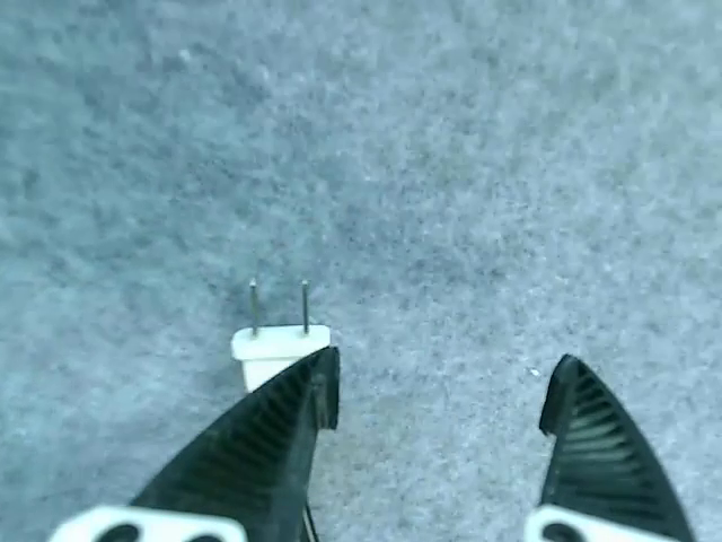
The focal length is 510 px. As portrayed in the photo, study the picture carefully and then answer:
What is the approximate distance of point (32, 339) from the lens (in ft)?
0.412

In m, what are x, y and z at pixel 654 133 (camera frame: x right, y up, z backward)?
(0.077, 0.038, -0.140)

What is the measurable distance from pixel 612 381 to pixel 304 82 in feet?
0.405

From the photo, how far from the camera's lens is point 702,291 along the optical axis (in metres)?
0.153

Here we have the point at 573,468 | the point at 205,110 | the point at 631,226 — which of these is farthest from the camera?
the point at 631,226

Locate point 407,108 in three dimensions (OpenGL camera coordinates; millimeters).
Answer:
(9, 41, -128)

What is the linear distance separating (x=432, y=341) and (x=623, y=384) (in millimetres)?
63

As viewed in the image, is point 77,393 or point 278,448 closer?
point 278,448

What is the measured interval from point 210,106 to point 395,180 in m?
0.048

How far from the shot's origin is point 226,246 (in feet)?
0.421

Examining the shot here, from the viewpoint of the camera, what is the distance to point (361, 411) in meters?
0.144

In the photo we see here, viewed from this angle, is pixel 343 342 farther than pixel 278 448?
Yes

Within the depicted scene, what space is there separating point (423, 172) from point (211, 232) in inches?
2.20

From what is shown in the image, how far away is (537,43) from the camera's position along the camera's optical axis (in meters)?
0.129

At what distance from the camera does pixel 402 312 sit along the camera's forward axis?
0.458 feet

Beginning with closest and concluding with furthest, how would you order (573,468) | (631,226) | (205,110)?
1. (573,468)
2. (205,110)
3. (631,226)

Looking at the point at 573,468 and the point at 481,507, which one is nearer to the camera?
the point at 573,468

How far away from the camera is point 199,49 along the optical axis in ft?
0.385

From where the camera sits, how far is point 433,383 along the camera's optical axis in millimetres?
146

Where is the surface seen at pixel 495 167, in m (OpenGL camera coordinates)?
(0.033, 0.028, -0.135)

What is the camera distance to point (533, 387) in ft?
0.497

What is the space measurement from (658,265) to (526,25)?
7.8 cm

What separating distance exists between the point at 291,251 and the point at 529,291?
68mm
